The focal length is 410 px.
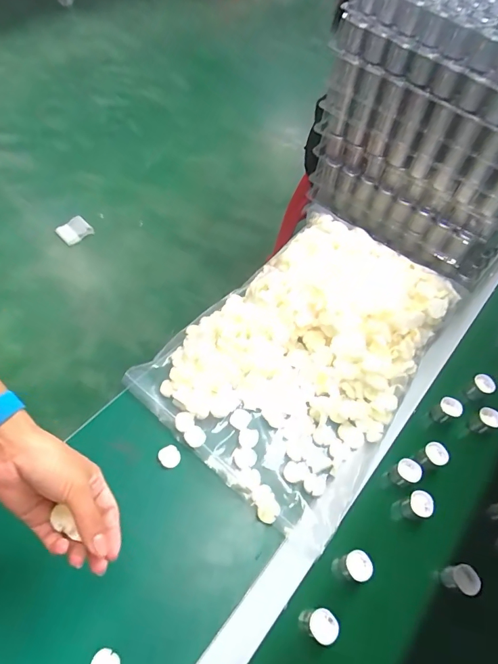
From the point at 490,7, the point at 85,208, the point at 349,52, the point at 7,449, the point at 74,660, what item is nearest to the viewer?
the point at 7,449

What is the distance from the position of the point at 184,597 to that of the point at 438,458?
366 mm

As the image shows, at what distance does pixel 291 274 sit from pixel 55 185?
1.80 m

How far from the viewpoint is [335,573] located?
534 mm

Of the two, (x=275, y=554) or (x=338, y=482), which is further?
(x=338, y=482)

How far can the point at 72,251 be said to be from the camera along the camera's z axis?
5.875 ft

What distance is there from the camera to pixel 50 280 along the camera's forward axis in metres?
1.72

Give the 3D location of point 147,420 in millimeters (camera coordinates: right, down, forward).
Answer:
(-140, 122, 566)

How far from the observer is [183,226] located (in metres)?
1.79

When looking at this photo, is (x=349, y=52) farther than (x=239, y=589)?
Yes

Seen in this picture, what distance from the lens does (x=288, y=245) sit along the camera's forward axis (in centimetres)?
65.2

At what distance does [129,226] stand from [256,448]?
4.803 ft

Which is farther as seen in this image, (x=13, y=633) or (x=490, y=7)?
(x=490, y=7)

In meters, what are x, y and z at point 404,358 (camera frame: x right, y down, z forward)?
(0.226, 0.039, 0.596)

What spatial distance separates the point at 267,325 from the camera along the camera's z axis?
623 millimetres

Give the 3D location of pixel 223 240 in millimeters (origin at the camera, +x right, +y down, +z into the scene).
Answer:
(-109, -395, 1768)

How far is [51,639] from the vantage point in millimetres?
437

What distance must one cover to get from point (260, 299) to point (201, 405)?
0.17m

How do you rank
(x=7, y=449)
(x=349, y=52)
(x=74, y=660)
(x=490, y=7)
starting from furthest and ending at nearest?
1. (x=349, y=52)
2. (x=490, y=7)
3. (x=74, y=660)
4. (x=7, y=449)

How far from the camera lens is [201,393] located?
590mm

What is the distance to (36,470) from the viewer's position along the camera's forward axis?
1.074ft

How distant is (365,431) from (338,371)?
0.296 ft

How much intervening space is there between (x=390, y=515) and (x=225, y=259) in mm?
1313
